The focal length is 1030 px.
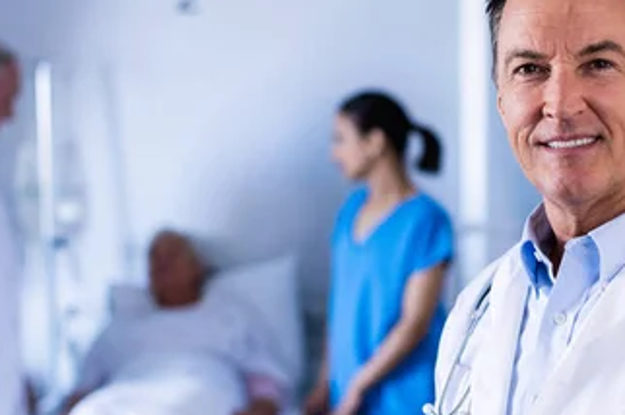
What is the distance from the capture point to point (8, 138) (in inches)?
128

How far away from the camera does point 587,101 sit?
102 cm

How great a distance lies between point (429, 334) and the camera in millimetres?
2539

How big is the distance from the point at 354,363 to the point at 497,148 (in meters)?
0.65

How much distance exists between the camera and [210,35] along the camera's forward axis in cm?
312

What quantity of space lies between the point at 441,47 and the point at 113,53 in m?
1.00

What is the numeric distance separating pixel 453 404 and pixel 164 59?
2188 millimetres

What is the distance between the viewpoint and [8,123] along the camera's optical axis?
10.6ft

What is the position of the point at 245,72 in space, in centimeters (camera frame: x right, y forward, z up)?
(-20, 310, 40)

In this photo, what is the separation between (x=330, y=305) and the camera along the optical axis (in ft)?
9.01

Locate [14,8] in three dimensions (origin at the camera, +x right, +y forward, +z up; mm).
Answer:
(-914, 3232, 611)

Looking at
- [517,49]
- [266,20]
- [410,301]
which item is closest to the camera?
[517,49]

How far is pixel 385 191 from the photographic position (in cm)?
261

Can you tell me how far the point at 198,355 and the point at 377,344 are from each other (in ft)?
1.77

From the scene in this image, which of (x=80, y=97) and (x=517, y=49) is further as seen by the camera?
(x=80, y=97)

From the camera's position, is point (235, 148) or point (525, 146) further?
point (235, 148)

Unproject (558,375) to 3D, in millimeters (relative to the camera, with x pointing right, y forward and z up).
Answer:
(242, 999, -166)

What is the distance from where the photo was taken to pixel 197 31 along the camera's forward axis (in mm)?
3123

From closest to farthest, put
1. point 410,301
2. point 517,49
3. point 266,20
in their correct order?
1. point 517,49
2. point 410,301
3. point 266,20

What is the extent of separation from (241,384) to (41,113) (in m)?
0.98

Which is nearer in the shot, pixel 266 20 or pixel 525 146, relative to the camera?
pixel 525 146

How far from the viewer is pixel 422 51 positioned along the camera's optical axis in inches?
118

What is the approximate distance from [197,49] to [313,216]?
0.61 m
